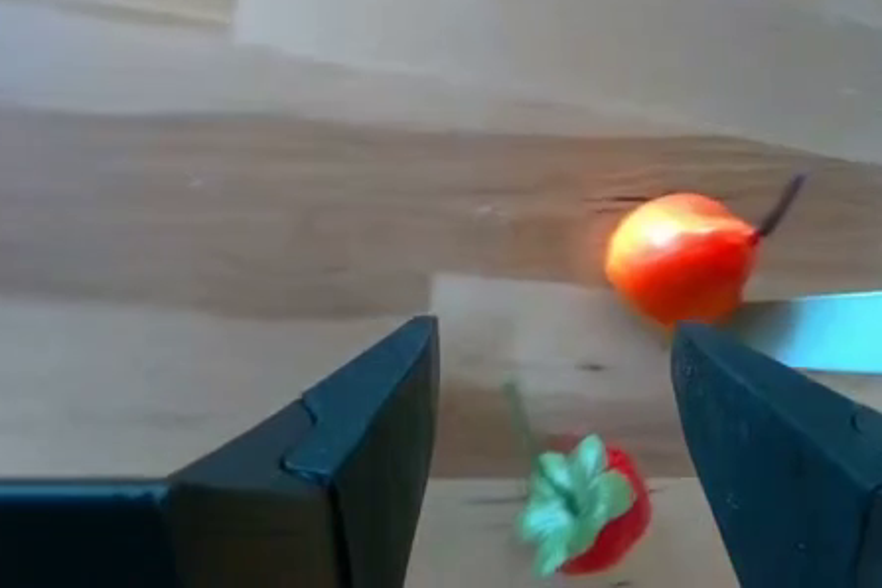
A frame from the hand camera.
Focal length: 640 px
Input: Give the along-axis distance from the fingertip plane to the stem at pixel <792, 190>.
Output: Approximately 0.073 m
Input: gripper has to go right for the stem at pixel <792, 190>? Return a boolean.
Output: True
